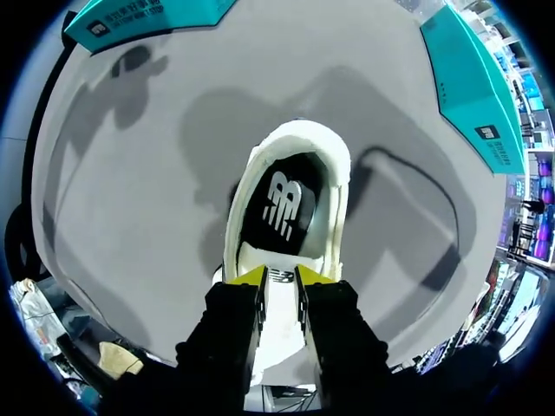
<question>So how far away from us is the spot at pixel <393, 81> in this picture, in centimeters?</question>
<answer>20.5 centimeters.</answer>
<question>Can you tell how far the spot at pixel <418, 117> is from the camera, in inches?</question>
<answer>8.4 inches.</answer>
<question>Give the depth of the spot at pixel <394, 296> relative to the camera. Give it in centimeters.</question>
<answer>23.4 centimeters.</answer>
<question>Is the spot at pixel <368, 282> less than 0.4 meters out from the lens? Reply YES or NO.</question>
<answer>YES.</answer>
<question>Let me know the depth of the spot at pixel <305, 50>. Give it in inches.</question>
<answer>7.5 inches.</answer>
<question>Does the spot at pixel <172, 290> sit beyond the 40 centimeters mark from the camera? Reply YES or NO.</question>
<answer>NO.</answer>
